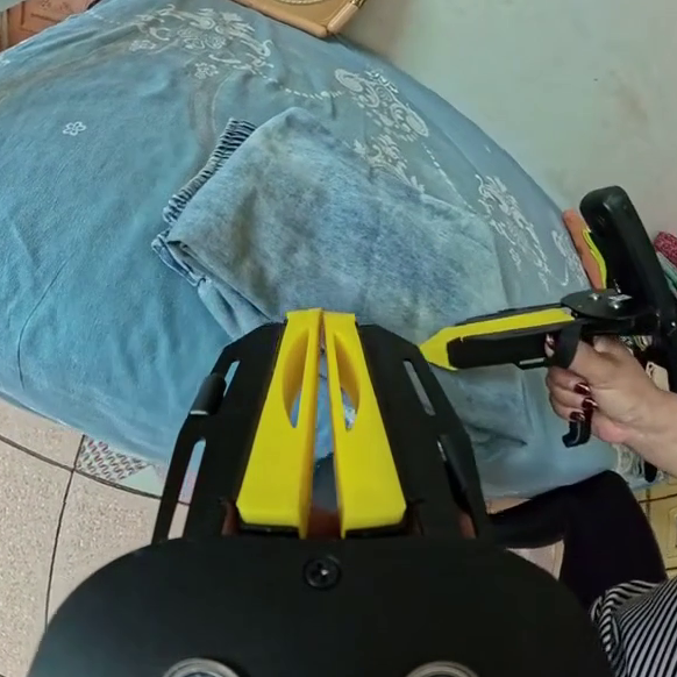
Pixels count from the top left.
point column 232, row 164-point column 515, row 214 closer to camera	point column 232, row 164
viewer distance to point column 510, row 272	57 centimetres
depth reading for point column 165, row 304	23 centimetres
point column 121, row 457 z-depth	61 centimetres
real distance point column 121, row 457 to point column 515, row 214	111 centimetres
